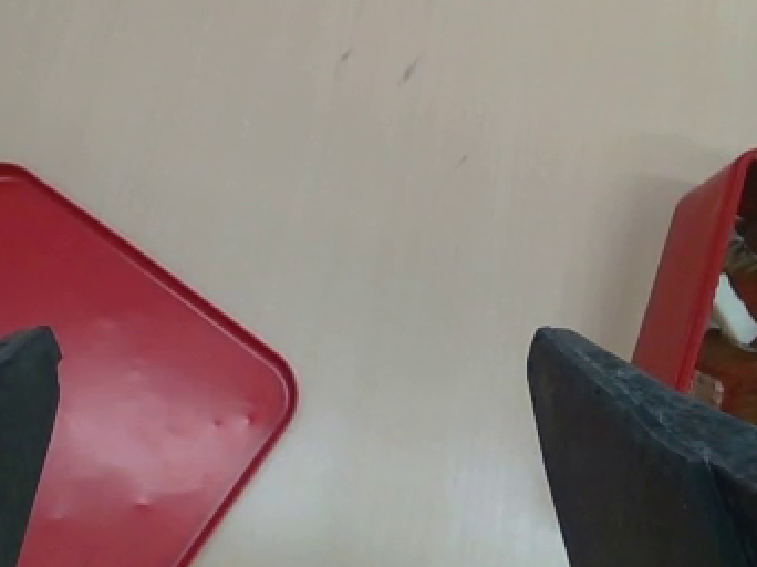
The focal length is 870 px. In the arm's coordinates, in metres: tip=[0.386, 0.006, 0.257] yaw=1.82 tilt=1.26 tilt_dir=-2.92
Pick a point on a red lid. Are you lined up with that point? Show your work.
Red lid: at (175, 401)
Going straight down, the gripper lands at: (256, 487)
Offset right in the picture ≈ -0.037 m
Offset up in the picture ≈ 0.036 m
Picture right, in the arm's axes = (cos(yaw), sin(yaw)) = (cos(1.82), sin(1.82)) = (-0.247, 0.969)
Picture up, in the arm's axes = (-sin(yaw), cos(yaw)) = (-0.969, -0.247)
Move = offset right × picture right + offset up × picture up = -0.037 × (-0.247, 0.969) + 0.036 × (-0.969, -0.247) = (-0.026, -0.045) m
New position = tip + move = (0.386, 0.006) + (-0.026, -0.045) = (0.360, -0.039) m
Distance to move = √((-0.026)² + (-0.045)²) = 0.052 m
Lined up (within 0.02 m)? 0.052 ≥ 0.02, so no
